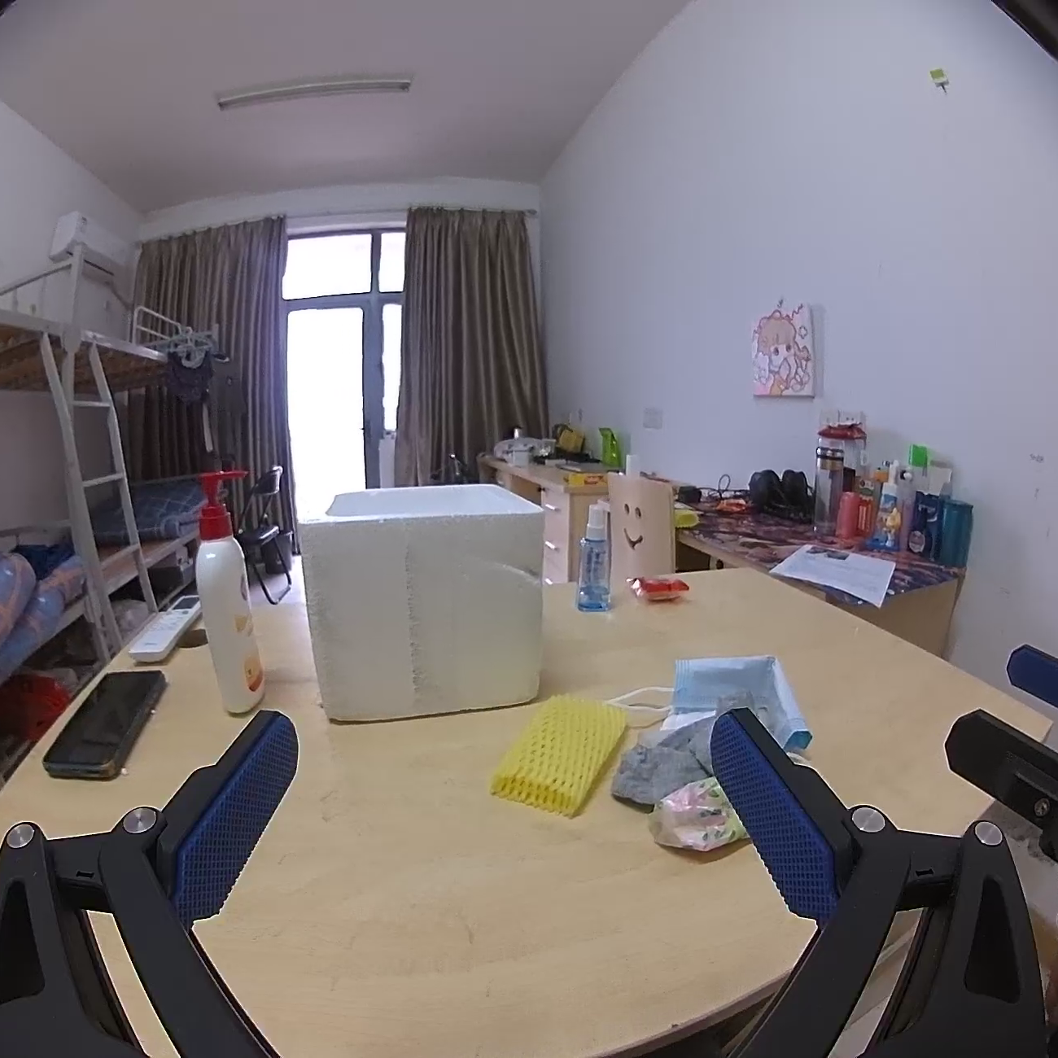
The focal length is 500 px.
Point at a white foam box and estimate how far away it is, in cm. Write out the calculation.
Pixel: (426, 598)
Endpoints: (307, 613), (542, 587)
Size in pixels = √((542 - 307)² + (613 - 587)²) = 236 px
True size ≈ 17.5 cm
Depth = focal length × true size / size in pixels = 500 × 17.5 / 236 = 37.1 cm
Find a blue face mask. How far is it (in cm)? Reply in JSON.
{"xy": [734, 679], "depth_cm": 36.6}
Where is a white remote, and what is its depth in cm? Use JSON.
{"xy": [166, 627], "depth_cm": 48.7}
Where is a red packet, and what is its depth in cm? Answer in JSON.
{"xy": [657, 587], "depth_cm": 63.3}
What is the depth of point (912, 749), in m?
0.285
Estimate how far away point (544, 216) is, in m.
3.284
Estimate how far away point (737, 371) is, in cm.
157.7
